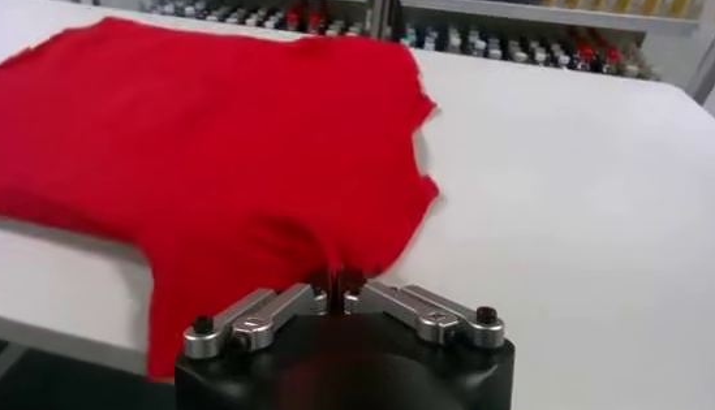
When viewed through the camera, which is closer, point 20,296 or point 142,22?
point 20,296

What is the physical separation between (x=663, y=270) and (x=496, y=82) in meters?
0.35

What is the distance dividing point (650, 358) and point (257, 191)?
11.23 inches

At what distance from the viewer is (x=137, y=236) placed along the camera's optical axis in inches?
11.25

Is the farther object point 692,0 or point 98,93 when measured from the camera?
point 692,0

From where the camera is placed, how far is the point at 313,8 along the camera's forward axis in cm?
159.0

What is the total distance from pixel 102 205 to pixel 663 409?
37.8 centimetres

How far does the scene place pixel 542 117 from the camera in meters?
0.52

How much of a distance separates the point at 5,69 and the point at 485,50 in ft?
4.30

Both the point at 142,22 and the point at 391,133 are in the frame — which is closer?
the point at 391,133

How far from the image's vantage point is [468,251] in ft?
1.06

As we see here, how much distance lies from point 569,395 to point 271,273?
18.7 cm

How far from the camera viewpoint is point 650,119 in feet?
1.79

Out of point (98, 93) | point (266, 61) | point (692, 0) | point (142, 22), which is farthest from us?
point (692, 0)

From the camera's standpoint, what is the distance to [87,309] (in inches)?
9.95

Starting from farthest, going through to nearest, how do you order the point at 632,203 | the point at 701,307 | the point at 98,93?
the point at 98,93 > the point at 632,203 > the point at 701,307

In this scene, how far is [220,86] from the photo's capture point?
487mm

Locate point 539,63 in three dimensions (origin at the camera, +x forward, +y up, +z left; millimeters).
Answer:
(1412, 458, -588)

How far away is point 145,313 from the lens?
0.25 m

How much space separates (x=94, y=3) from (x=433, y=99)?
147.2cm

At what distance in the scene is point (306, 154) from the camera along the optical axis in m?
0.39

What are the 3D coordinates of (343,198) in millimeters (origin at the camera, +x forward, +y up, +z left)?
(340, 5, 12)

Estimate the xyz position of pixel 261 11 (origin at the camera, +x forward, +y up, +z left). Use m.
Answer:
(1.606, 0.724, 0.362)
